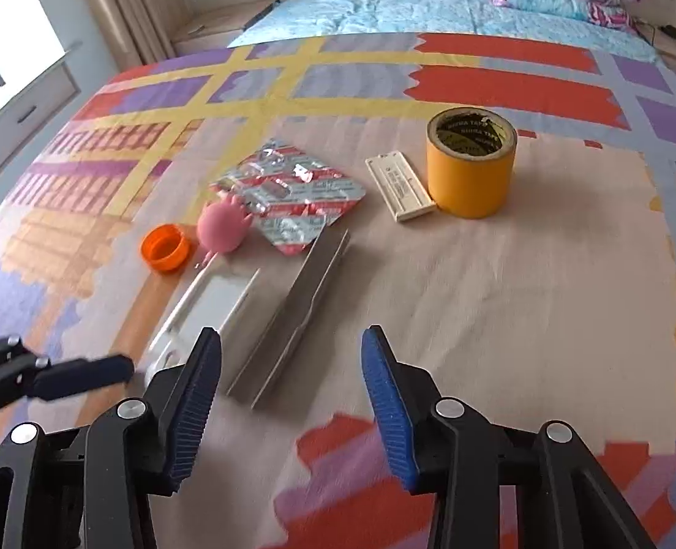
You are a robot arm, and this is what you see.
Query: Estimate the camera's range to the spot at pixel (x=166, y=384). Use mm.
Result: about 85 millimeters
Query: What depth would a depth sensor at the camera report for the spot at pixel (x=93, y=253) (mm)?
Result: about 231 millimeters
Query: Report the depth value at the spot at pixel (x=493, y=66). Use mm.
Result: about 271 millimeters
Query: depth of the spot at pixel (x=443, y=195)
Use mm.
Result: about 189 millimeters
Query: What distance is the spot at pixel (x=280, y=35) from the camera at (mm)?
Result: about 1103 millimeters
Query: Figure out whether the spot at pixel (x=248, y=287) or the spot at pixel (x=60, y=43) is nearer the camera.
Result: the spot at pixel (x=248, y=287)
